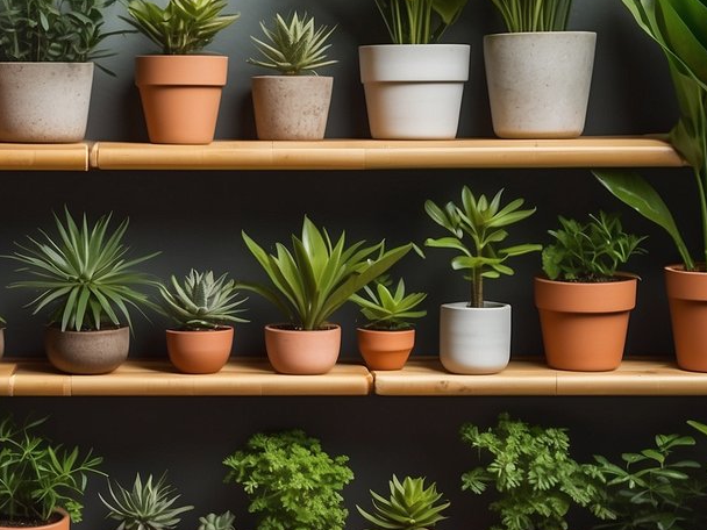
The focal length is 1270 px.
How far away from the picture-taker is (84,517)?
2315 millimetres

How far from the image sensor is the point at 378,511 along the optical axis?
2.20 metres

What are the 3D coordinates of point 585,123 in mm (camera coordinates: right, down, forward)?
(422, -257, 2339)

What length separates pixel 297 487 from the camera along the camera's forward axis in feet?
6.96

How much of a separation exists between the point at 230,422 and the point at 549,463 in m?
0.58

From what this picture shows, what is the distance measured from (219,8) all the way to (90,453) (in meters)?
0.83

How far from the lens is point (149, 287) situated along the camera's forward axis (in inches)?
90.9

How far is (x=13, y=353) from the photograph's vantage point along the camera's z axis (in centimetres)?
229

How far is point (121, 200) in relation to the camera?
229 cm

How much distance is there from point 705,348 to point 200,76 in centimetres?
95

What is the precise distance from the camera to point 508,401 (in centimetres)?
236

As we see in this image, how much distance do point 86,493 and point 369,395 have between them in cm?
55

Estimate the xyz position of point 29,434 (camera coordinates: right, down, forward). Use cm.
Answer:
(-59, 31, 229)

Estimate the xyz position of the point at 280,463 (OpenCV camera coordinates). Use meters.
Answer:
(-0.12, 0.33, 2.13)

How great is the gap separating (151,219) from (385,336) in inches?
19.4

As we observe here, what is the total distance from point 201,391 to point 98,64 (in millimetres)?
626

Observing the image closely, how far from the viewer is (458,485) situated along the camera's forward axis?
2.35 m

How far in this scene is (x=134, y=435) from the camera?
232cm
